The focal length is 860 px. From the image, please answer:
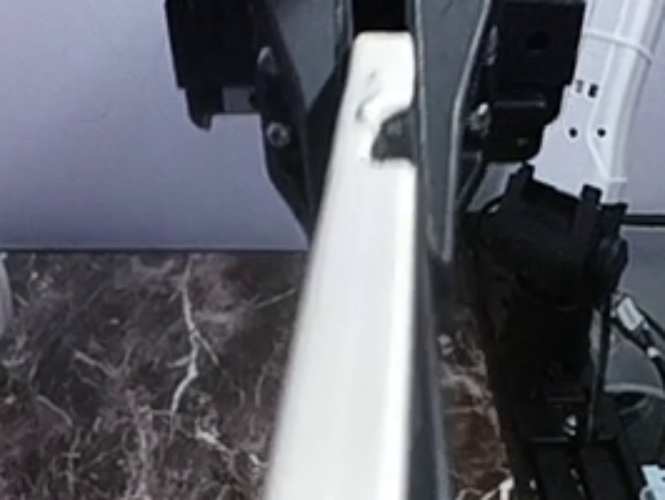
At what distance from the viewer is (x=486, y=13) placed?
16.5 cm

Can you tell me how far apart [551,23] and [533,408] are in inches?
16.56

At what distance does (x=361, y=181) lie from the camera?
0.380ft

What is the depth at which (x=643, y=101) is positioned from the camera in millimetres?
759

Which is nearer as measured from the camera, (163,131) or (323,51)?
(323,51)

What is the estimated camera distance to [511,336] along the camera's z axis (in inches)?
23.58

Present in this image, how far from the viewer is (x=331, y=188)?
0.116 meters

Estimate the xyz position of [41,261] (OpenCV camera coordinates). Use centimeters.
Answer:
(-25.7, 0.8, 72.8)

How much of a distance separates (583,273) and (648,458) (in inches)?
5.29

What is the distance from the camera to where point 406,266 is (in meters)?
0.097

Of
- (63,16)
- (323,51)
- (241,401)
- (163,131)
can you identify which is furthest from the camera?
(163,131)

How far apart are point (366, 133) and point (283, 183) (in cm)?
8.1

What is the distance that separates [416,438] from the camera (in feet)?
0.250

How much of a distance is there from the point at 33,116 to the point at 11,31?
0.271 ft

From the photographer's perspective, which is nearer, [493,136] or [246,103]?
[493,136]

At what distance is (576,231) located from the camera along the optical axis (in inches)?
20.74

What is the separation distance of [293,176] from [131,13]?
1.830 ft

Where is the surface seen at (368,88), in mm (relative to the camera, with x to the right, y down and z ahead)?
(6, -27, 145)

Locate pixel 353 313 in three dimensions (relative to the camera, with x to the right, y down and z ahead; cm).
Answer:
(0.2, 0.7, 9.1)

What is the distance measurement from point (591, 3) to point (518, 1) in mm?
342

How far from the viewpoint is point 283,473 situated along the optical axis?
2.87 inches

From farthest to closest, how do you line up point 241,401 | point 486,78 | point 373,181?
1. point 241,401
2. point 486,78
3. point 373,181
